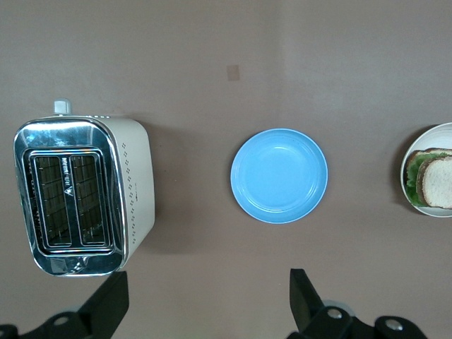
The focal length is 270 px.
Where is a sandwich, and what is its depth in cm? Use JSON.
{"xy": [429, 166], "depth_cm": 52.1}
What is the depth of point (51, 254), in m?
0.416
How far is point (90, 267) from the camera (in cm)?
42.6
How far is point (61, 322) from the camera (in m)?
0.101
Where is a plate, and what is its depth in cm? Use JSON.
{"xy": [280, 169], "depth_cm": 57.1}
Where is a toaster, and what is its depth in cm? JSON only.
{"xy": [83, 166], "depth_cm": 41.5}
